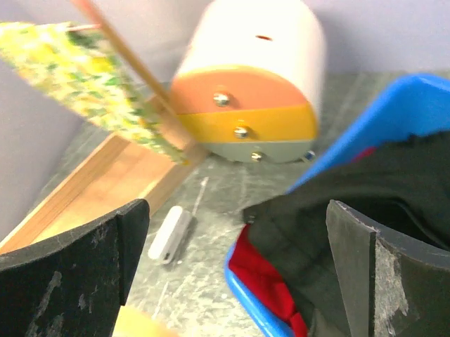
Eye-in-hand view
Answer right or left: where is the blue bin at (425, 105) relative to the yellow cloth at (67, 61) in the photo? -> right
If the robot picked up the black cloth at (448, 185), would it need to carry it left or right to reach the yellow cloth at (67, 61)? -> left
Which sideways move, left or right, lines the gripper up with the red cloth at (255, 272)? -> right
To get to the yellow cloth at (67, 61), what vertical direction in the photo does the black cloth at (448, 185) need to move in? -> up
The black cloth at (448, 185) is the goal; which way does the blue bin at (425, 105) move relative to the camera: farther or closer? -> closer
